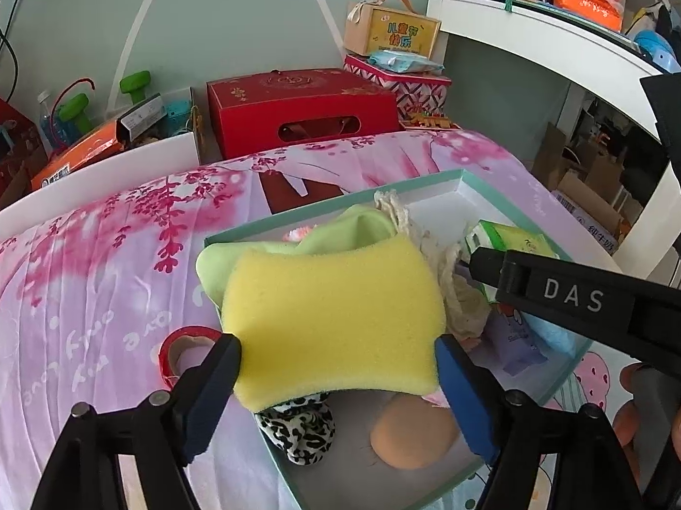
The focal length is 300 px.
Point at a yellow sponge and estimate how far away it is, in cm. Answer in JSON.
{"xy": [354, 319], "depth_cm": 12.0}
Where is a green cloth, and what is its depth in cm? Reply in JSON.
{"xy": [361, 225], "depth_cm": 17.2}
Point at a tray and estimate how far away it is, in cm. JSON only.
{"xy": [351, 496], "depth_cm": 12.8}
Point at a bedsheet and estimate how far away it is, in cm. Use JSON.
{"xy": [95, 273], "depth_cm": 22.0}
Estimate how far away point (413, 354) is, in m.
0.116
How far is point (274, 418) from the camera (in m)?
0.132
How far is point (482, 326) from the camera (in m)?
0.162
